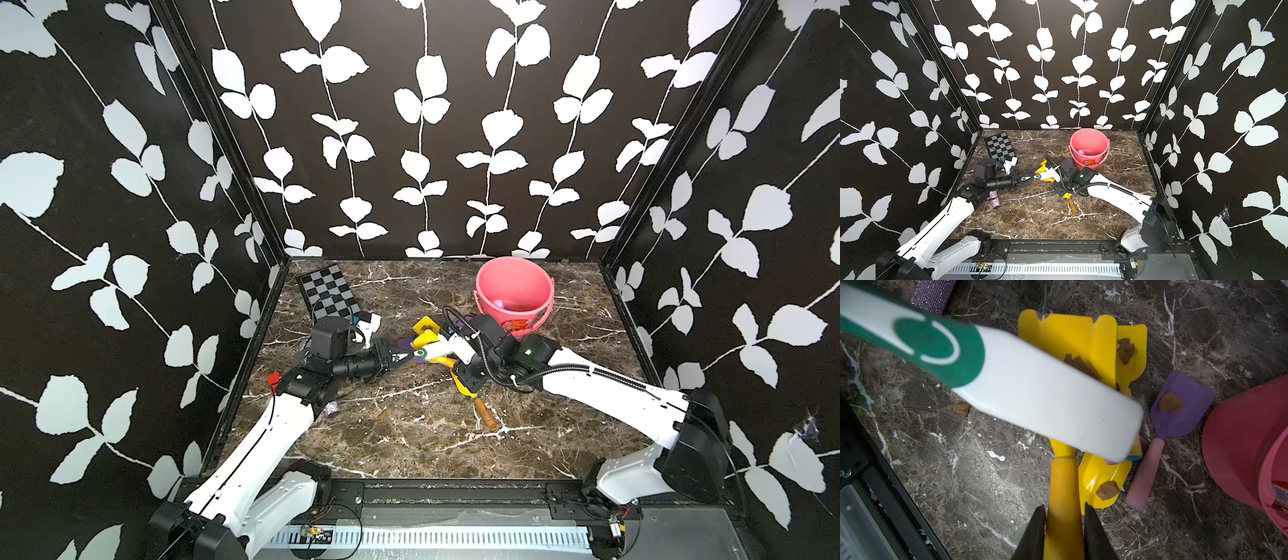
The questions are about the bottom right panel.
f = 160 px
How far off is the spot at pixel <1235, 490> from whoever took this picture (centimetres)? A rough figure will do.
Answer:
21cm
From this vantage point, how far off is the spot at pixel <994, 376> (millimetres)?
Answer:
63mm
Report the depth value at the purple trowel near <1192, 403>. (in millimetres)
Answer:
238mm
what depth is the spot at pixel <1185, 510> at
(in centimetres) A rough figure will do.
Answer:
24cm
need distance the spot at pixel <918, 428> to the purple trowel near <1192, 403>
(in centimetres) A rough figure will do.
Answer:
44cm
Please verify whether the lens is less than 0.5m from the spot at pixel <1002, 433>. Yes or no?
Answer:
yes
